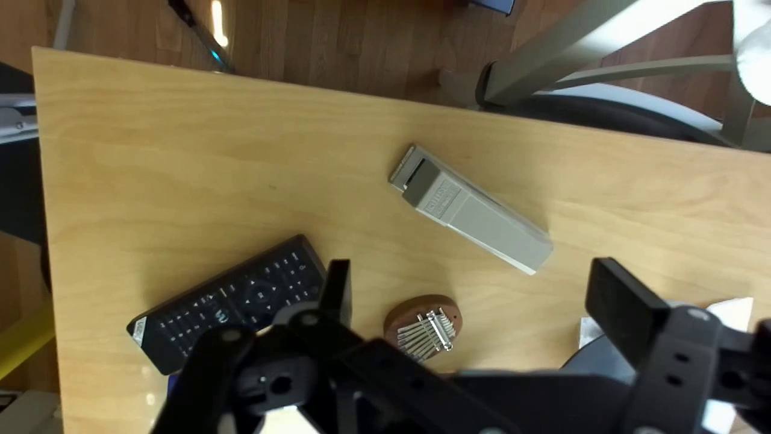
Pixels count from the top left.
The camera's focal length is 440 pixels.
**If the gripper were lined up over the black remote but meant to reach the stapler, which way should it shift in the image, right or left?
[A] right [B] left**
A

**Which direction, right or left, would a camera pan that heads toward the black remote?
[A] right [B] left**
B

**In a NumPy image array indexed as img[row, col] with row 0 at the top, is the row index of the black remote larger than that of the stapler?
[A] no [B] yes**
B

